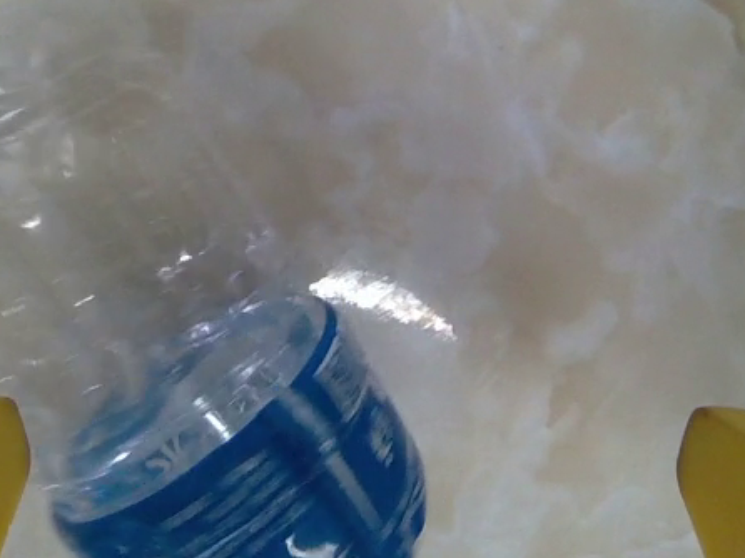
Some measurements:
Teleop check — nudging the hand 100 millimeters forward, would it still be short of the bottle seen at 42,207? No.
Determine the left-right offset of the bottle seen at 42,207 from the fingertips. Left 2.8 inches.
